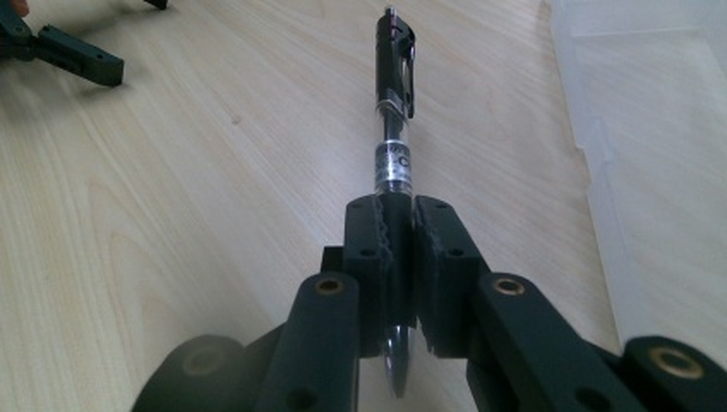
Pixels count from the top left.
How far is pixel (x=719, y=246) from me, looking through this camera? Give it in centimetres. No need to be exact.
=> It's roughly 13 centimetres from the lens.
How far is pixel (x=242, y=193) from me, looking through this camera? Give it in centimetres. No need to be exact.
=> It's roughly 18 centimetres from the lens.
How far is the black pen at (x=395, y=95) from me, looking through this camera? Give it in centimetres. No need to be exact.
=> It's roughly 13 centimetres from the lens.
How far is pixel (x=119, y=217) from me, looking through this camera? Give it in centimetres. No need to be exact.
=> It's roughly 18 centimetres from the lens.
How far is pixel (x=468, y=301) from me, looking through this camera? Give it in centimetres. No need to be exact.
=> It's roughly 8 centimetres from the lens.
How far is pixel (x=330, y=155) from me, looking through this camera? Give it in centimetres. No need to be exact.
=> It's roughly 18 centimetres from the lens.
